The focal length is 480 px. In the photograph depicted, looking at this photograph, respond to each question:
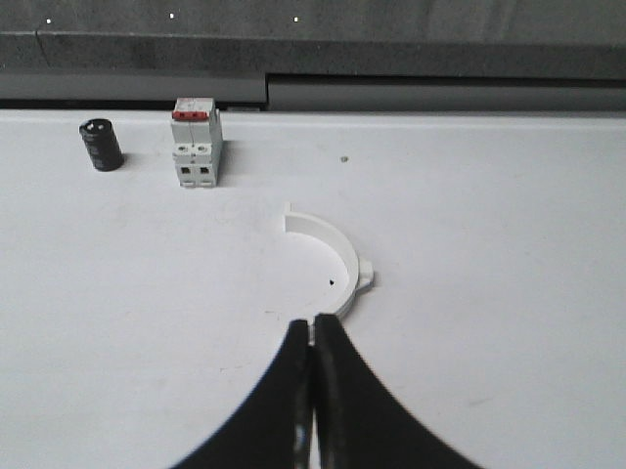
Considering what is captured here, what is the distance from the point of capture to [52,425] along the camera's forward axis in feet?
1.031

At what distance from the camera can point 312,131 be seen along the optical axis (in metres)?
0.548

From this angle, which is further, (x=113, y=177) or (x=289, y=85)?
(x=289, y=85)

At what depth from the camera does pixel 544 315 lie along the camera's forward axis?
384 mm

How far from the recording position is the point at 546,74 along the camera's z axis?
20.91 inches

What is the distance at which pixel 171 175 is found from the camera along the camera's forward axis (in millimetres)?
487

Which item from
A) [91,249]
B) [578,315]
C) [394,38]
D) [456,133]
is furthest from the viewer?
[456,133]

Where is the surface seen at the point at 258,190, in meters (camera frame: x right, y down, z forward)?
(-0.051, -0.033, 0.476)

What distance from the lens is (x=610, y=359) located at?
0.359 metres

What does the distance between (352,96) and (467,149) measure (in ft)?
0.479

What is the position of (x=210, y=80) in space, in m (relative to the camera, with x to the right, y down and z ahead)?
(-0.111, -0.160, 0.543)

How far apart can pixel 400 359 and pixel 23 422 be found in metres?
0.256

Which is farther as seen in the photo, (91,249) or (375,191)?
(375,191)

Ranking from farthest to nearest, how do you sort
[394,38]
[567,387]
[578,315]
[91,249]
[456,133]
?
[456,133] → [394,38] → [91,249] → [578,315] → [567,387]

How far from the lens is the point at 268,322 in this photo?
0.371 m

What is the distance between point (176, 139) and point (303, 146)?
141 mm

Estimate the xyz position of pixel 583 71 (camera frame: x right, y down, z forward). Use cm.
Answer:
(29.7, -16.5, 52.8)

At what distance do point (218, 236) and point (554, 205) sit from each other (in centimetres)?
32.3

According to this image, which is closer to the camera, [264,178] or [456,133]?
[264,178]

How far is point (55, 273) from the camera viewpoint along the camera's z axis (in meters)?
0.399

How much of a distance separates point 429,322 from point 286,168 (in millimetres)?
218

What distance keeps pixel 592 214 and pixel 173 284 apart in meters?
0.392

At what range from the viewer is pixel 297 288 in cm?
39.4
